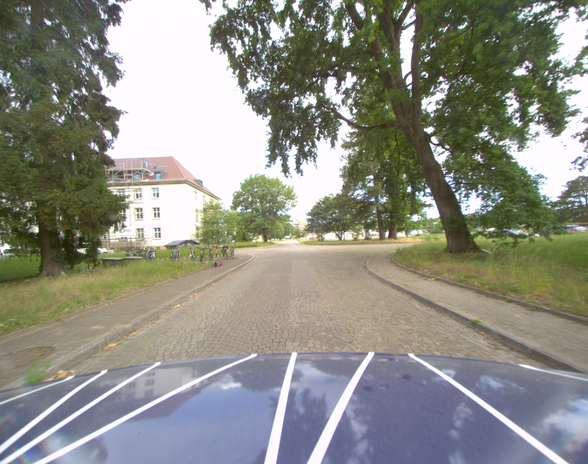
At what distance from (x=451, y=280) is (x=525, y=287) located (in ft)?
6.44

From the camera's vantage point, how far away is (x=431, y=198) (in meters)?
14.5

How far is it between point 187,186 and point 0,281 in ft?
106

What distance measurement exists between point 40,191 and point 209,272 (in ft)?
22.2

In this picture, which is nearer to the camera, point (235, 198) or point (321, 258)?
point (321, 258)

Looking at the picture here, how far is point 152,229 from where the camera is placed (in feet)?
129

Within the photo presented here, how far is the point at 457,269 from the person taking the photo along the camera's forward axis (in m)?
7.61

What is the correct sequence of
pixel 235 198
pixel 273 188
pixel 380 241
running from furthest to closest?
pixel 235 198 > pixel 273 188 > pixel 380 241

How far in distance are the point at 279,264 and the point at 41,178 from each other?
34.9 ft

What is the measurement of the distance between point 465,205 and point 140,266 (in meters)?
17.6

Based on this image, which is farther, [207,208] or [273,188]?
[273,188]

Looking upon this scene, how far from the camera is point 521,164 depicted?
998 cm

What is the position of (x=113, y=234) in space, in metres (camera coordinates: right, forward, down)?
(-8.89, 11.22, 0.12)

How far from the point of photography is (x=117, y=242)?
129 ft

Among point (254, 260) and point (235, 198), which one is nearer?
point (254, 260)

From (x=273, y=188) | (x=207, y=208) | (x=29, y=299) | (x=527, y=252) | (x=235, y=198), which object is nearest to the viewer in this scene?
(x=29, y=299)

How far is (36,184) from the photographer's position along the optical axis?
21.6 ft

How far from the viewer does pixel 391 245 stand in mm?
29311

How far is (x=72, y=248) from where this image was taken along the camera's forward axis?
447 inches

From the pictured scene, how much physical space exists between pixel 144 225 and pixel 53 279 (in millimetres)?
33548

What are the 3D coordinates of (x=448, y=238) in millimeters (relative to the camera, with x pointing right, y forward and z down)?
(8213, 12079, 341)

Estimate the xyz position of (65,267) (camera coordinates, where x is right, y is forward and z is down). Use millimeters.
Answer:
(-10294, 10249, 1627)

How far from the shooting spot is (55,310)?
541 cm
